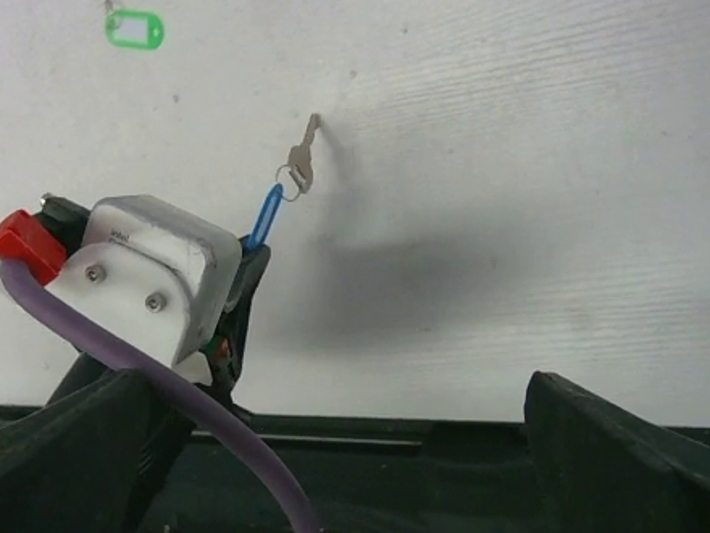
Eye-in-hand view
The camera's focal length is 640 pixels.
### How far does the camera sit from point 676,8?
Looks like 0.283 metres.

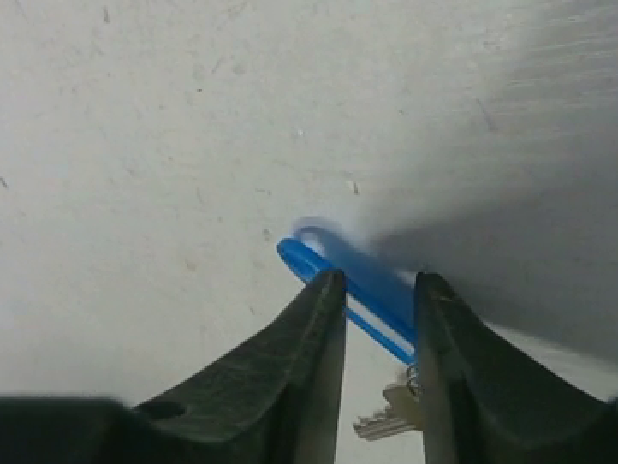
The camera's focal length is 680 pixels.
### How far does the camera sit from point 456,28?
Looks like 0.108 metres.

